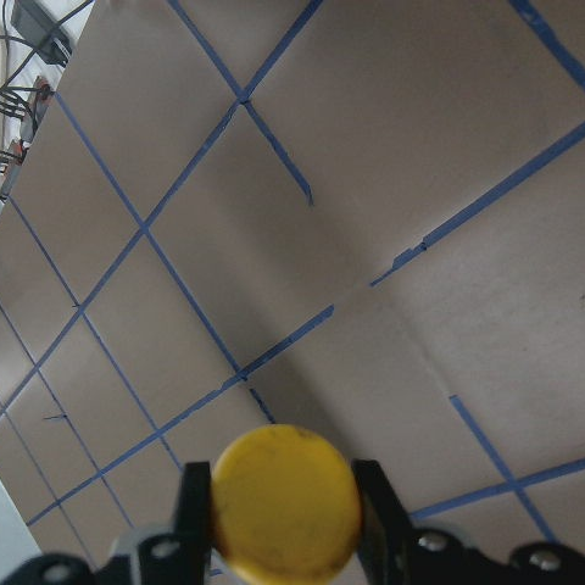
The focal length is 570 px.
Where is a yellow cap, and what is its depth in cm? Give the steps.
Pixel: (287, 502)
Edges: (212, 505), (360, 505)
Span in pixels = 360 − 212 = 148 px
Real span ≈ 3.5 cm
Depth = focal length × real span ÷ span in pixels = 570 × 3.5 ÷ 148 = 13.5 cm
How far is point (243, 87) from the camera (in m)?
0.601
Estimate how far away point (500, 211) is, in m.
0.480
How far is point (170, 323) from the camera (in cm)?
80.4
